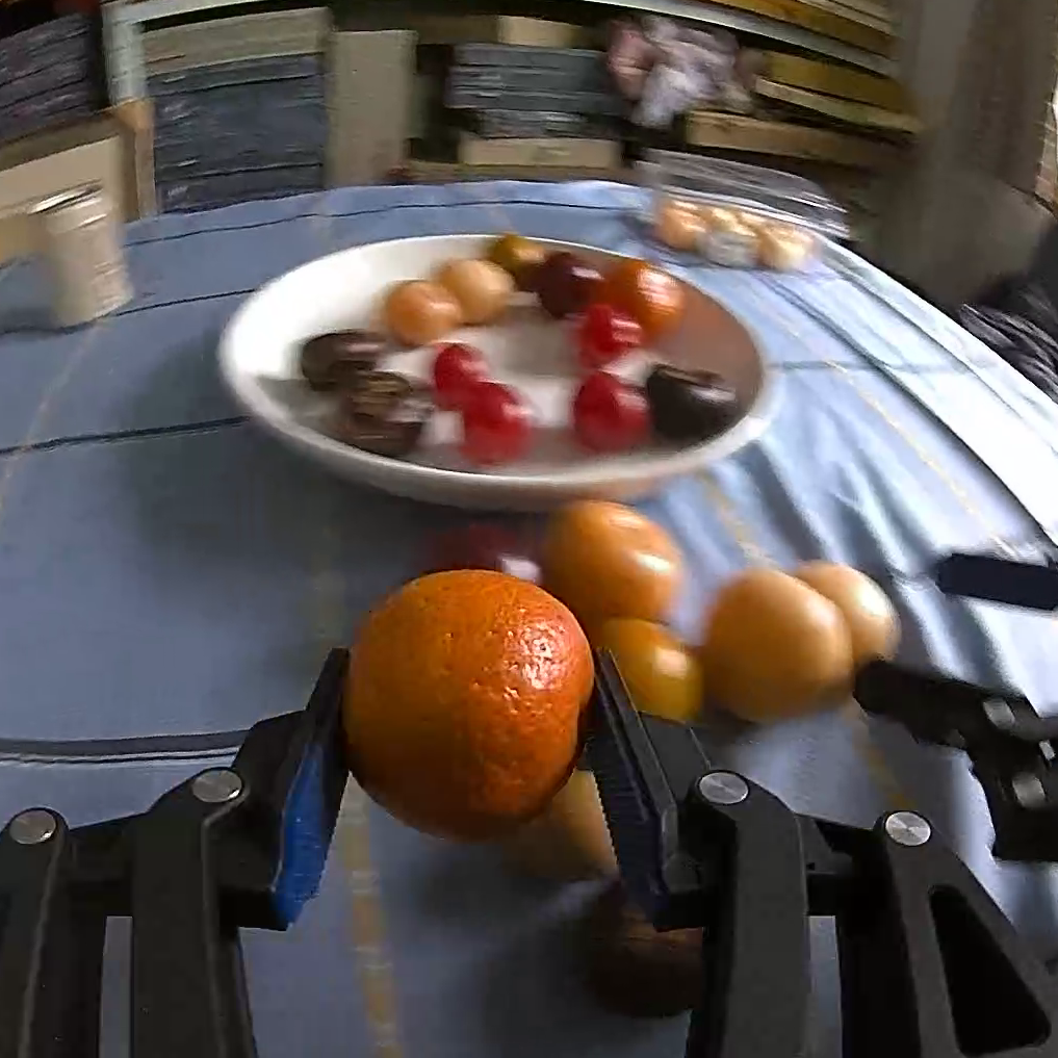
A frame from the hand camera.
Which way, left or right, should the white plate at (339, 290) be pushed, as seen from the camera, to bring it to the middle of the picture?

right

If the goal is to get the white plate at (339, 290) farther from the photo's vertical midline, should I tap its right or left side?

right

